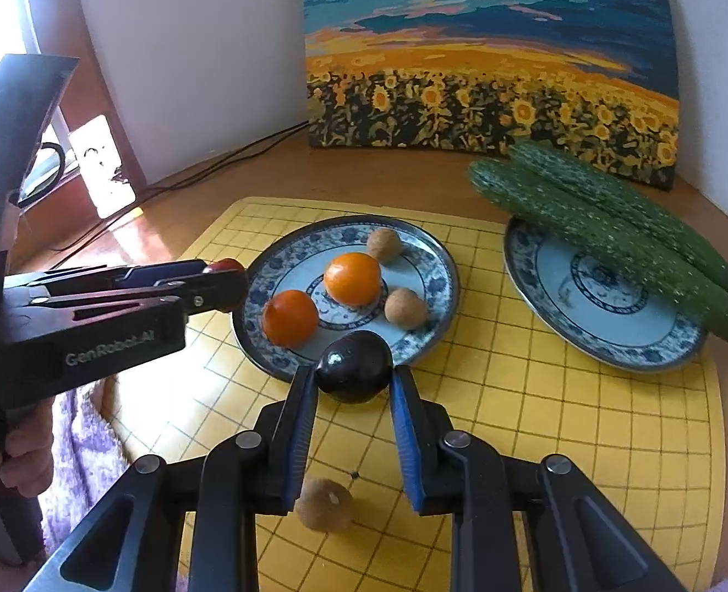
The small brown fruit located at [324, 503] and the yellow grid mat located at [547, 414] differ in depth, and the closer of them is the small brown fruit.
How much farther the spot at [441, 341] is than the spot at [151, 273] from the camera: 38 millimeters.
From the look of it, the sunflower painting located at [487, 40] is 286 millimeters from the camera.
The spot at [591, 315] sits 182 millimeters from the camera.
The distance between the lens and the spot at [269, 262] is 246 millimeters.
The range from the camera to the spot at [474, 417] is 160 millimeters.
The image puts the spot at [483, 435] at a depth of 152 millimeters.
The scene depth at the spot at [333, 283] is 202 millimeters.
